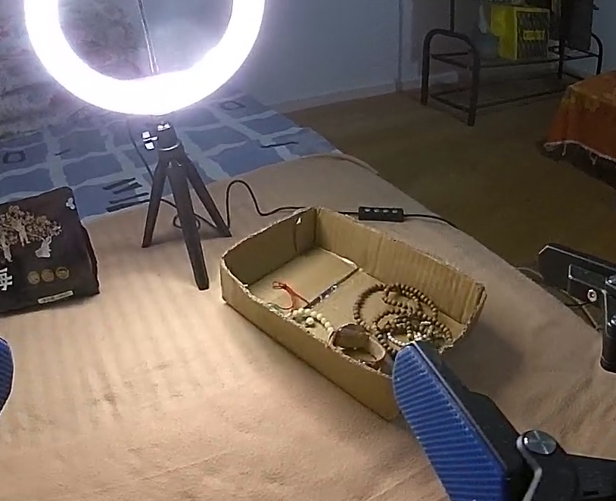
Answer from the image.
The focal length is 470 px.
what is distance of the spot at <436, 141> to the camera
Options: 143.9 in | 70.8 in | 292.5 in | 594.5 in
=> 70.8 in
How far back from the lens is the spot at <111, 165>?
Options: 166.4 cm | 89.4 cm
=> 89.4 cm
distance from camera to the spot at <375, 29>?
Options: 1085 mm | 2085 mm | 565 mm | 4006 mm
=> 2085 mm
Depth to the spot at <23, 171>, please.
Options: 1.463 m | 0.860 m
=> 0.860 m
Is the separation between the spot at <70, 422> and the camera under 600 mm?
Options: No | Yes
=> Yes
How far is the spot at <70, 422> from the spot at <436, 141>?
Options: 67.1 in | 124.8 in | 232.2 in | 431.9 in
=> 67.1 in
